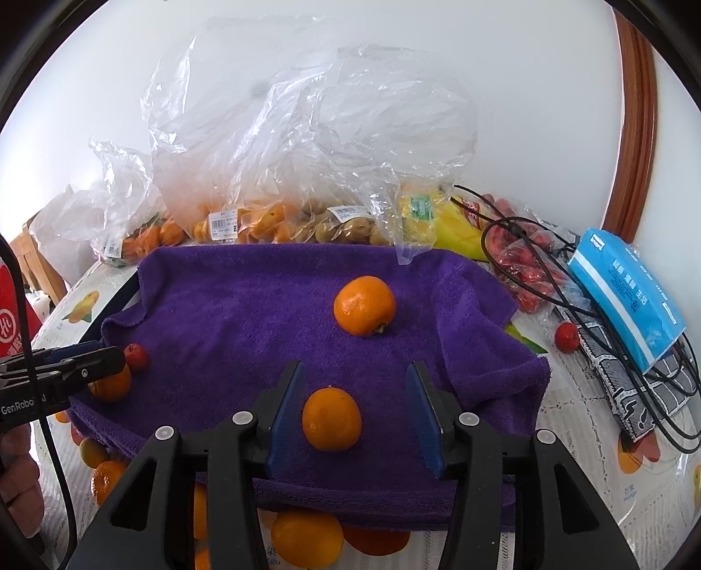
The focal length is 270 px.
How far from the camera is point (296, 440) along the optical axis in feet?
0.452

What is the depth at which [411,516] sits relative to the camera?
8.4 centimetres

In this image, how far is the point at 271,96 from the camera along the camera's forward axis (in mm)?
170

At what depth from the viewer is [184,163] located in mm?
201

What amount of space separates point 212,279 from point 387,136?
0.717 ft

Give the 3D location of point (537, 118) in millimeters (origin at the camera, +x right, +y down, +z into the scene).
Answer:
(279, -274, 272)

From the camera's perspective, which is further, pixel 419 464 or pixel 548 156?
pixel 548 156

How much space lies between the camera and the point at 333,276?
24.9 centimetres

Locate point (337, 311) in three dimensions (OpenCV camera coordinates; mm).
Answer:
(-13, 10, 194)

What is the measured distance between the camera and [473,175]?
1.157 ft

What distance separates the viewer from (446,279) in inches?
8.34

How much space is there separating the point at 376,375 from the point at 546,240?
259 mm

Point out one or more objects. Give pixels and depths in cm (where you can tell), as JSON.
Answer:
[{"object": "blue pack", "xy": [627, 285]}, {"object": "purple towel", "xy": [263, 316], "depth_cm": 21.7}, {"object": "small orange", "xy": [332, 419], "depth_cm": 12.4}, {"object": "bigger orange", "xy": [364, 305], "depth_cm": 18.1}]

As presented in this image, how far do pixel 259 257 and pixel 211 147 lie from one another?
126mm

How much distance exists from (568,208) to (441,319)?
398mm

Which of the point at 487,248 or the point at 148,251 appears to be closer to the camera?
the point at 487,248

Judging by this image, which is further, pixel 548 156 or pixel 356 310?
pixel 548 156

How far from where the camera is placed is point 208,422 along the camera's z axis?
0.141 meters
